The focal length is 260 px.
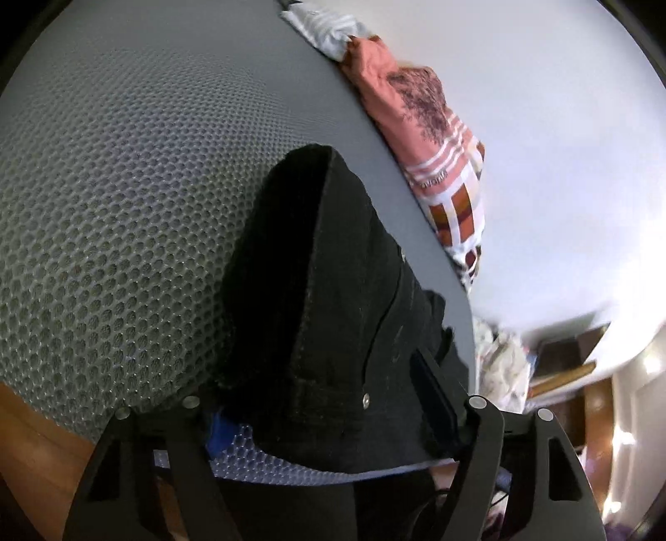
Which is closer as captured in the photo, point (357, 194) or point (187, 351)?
point (187, 351)

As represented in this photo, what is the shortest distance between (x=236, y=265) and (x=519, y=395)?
144.4 centimetres

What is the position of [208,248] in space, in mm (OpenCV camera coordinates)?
(-62, -16, 115)

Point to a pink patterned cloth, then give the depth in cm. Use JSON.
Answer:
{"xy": [421, 121], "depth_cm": 40.1}

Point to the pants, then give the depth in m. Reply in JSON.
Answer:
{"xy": [341, 300], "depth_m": 0.105}

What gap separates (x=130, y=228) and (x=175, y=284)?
0.033 m

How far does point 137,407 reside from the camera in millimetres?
68

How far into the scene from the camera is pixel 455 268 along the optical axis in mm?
744

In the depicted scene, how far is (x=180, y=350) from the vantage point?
0.093 meters

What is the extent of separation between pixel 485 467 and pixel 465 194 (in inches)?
22.40

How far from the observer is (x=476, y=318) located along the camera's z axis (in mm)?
1157

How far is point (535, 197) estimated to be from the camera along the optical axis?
1.965 feet

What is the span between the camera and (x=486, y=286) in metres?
0.980

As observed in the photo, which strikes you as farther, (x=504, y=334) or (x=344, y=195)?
(x=504, y=334)

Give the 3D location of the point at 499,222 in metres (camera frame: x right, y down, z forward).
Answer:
(0.556, -0.197, 0.716)

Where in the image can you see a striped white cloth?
(320, 25)

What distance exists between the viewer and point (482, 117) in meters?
0.471

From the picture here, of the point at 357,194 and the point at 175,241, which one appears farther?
the point at 357,194

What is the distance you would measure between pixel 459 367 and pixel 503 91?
0.649 m

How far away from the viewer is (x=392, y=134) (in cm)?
41.3
